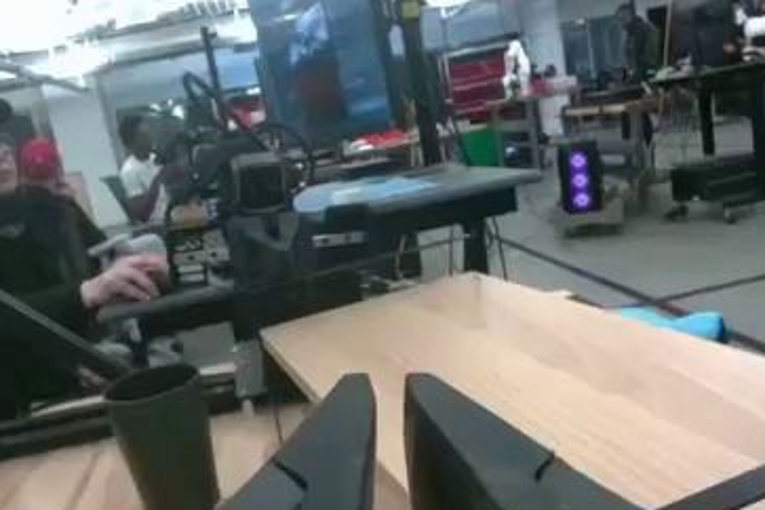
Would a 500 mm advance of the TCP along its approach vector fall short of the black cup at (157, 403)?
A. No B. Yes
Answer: A
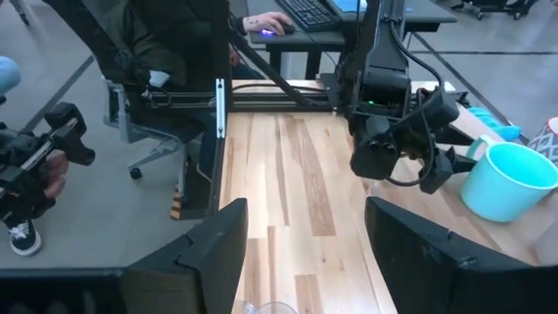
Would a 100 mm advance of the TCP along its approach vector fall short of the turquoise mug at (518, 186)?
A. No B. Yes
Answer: B
